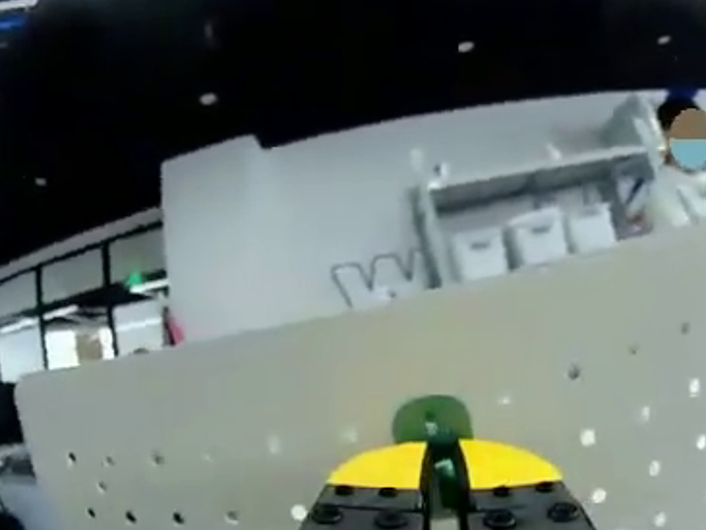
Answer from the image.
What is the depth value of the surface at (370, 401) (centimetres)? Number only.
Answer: 12.6
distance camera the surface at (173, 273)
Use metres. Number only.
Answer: 2.649
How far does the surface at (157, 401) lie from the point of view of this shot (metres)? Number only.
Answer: 0.133
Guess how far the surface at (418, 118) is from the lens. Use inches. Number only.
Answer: 108.8
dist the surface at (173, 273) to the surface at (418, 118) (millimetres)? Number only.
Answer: 2025
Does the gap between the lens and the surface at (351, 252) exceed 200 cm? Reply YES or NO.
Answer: YES.
